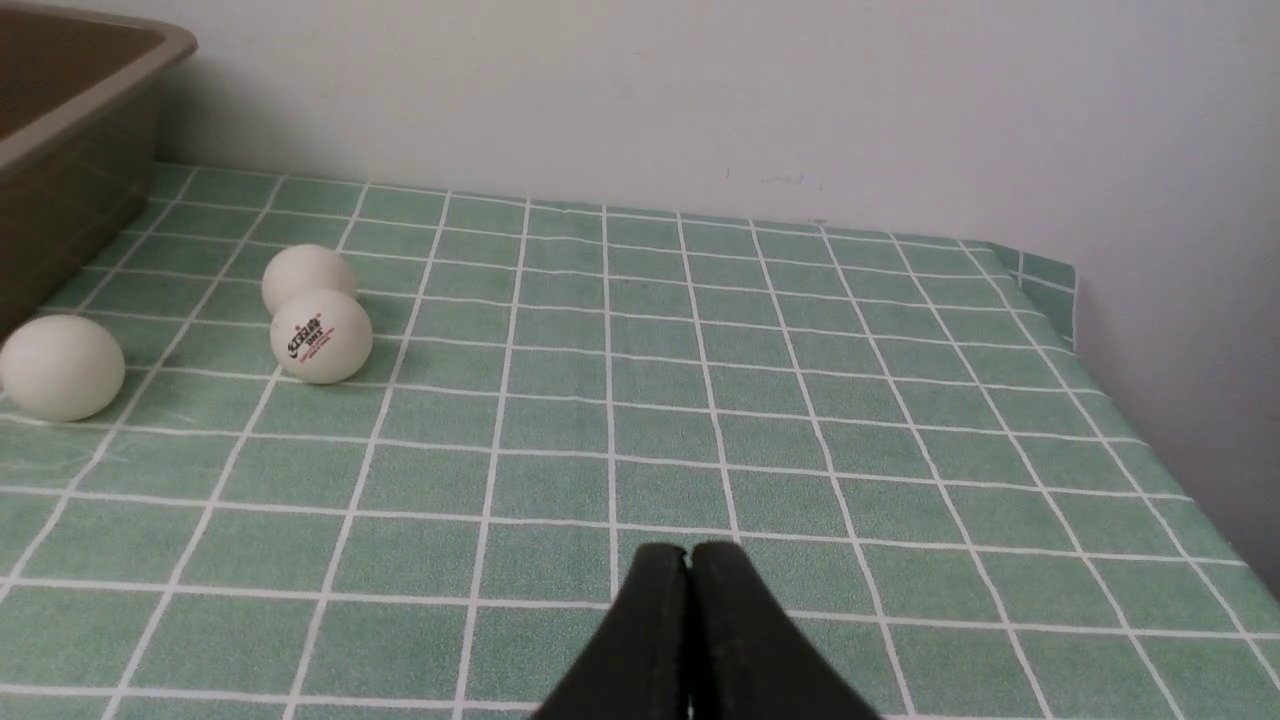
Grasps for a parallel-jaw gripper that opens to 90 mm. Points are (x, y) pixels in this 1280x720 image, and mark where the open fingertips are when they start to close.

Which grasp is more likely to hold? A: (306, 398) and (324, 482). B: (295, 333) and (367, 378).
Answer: B

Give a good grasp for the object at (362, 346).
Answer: [[238, 369], [405, 360]]

